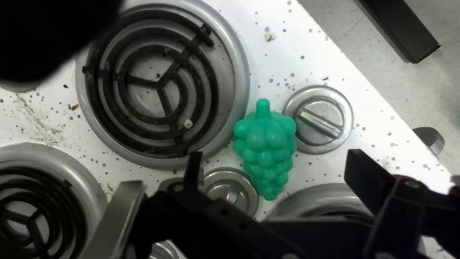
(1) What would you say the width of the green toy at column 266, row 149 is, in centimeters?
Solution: 5.2 cm
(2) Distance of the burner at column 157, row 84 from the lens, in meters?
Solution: 0.203 m
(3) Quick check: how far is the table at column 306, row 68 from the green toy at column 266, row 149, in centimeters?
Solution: 7.0 cm
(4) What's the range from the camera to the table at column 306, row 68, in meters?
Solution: 0.197 m
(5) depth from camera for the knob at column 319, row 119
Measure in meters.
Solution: 0.196 m
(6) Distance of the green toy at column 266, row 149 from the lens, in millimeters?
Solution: 181 mm
